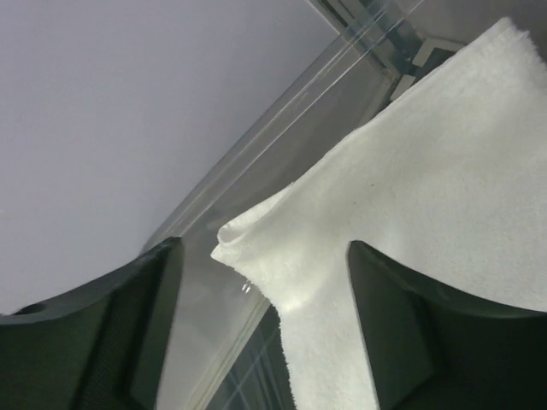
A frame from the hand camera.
the surface at [423, 87]/the surface at [365, 34] closer to camera - the surface at [423, 87]
distant one of the surface at [40, 48], the surface at [150, 389] - the surface at [40, 48]
the surface at [114, 289] depth - 8.9 cm
distance the surface at [423, 87] to the surface at [150, 389] - 15.4 cm
